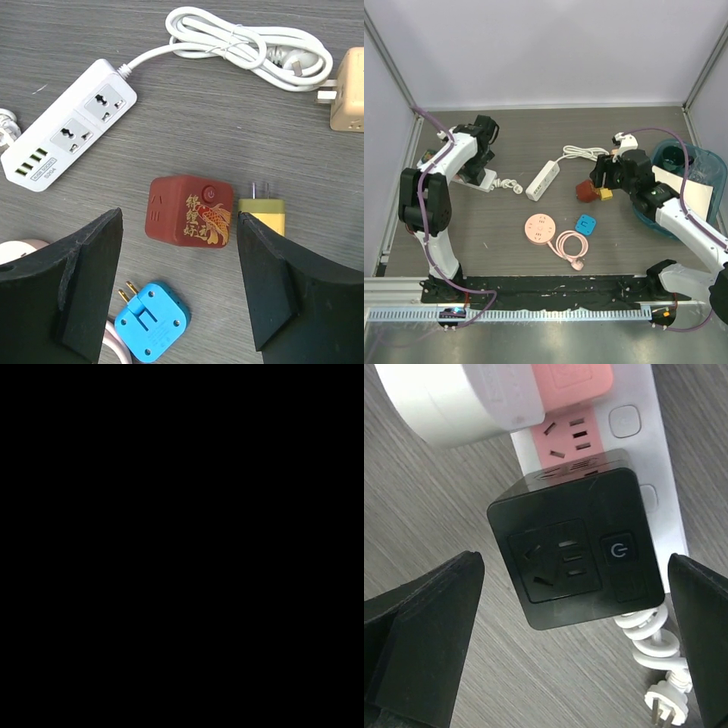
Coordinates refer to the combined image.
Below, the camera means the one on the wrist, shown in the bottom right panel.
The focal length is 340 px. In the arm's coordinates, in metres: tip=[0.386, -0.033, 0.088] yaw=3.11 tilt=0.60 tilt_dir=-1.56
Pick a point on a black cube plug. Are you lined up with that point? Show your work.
Black cube plug: at (574, 543)
Spot straight below the gripper: (574, 564)
Gap right in the image ≈ 0.002 m
Gap up in the image ≈ 0.015 m
Image right, in the arm's axes = (cos(yaw), sin(yaw)) = (cos(3.11), sin(3.11)) = (-1.000, 0.032)
Image up, in the arm's axes = (-sin(yaw), cos(yaw)) = (-0.032, -1.000)
Move = gap right × image right + gap up × image up = 0.002 × (-1.000, 0.032) + 0.015 × (-0.032, -1.000) = (-0.002, -0.015) m
Goal = tip + move = (0.386, -0.033) + (-0.002, -0.015) = (0.384, -0.048) m
Length of the move = √((-0.002)² + (-0.015)²) = 0.015 m
Lined up (within 0.02 m)? 0.015 < 0.02, so yes
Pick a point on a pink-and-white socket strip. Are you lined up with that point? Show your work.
Pink-and-white socket strip: at (650, 417)
Spot straight below the gripper: (574, 564)
Gap right in the image ≈ 0.038 m
Gap up in the image ≈ 0.062 m
Image right, in the arm's axes = (cos(yaw), sin(yaw)) = (cos(3.11), sin(3.11)) = (-1.000, 0.032)
Image up, in the arm's axes = (-sin(yaw), cos(yaw)) = (-0.032, -1.000)
Move = gap right × image right + gap up × image up = 0.038 × (-1.000, 0.032) + 0.062 × (-0.032, -1.000) = (-0.040, -0.061) m
Goal = tip + move = (0.386, -0.033) + (-0.040, -0.061) = (0.346, -0.094) m
Length of the move = √((-0.040)² + (-0.061)²) = 0.073 m
Lined up (within 0.02 m)? 0.073 ≥ 0.02, so no
